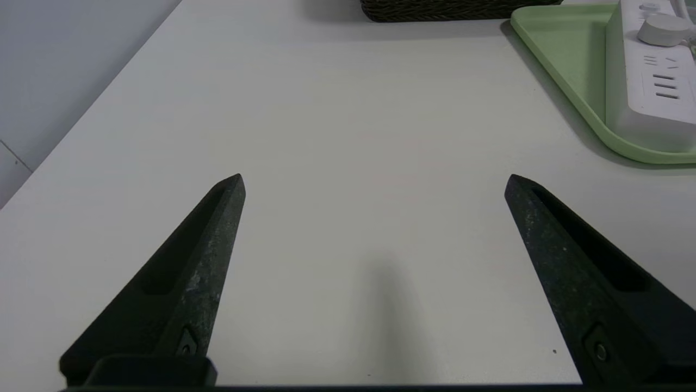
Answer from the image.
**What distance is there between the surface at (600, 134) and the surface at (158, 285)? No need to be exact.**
roughly 302 millimetres

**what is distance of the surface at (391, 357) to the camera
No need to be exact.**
roughly 168 millimetres

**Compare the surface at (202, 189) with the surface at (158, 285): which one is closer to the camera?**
the surface at (158, 285)

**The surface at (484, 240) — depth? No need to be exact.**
roughly 209 millimetres

